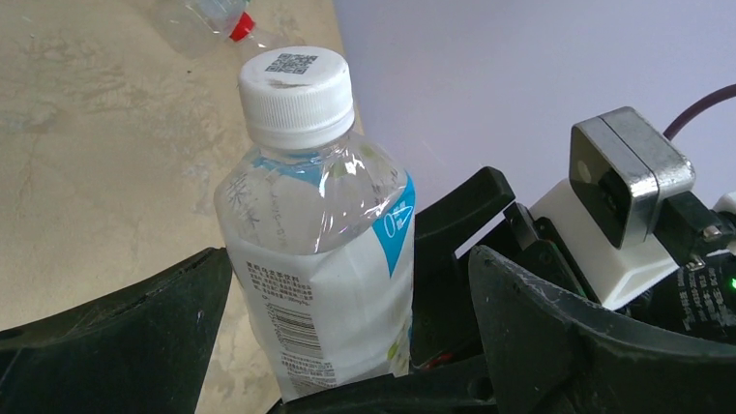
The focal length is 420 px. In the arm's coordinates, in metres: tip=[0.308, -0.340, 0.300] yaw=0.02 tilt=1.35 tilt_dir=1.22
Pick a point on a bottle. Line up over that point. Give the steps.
Bottle: pixel (316, 193)
Going straight down, the gripper lands at: (12, 281)
Error right in the picture ≈ -0.036 m, after correcting for the viewing angle (in raw pixels, the point is right of the landing spot)
Error up in the picture ≈ 0.012 m
Picture right, in the arm's axes = (cos(yaw), sin(yaw)) = (cos(0.02), sin(0.02)) = (1.000, 0.020)
Picture up, in the arm's axes = (-sin(yaw), cos(yaw)) = (-0.020, 1.000)
Move = error right × picture right + error up × picture up = -0.036 × (1.000, 0.020) + 0.012 × (-0.020, 1.000) = (-0.036, 0.011) m
Target = tip + move = (0.308, -0.340) + (-0.036, 0.011) = (0.272, -0.329) m
Distance to move = √((-0.036)² + 0.011²) = 0.038 m
Lined up before the move (within 0.02 m)? 0.038 ≥ 0.02, so no
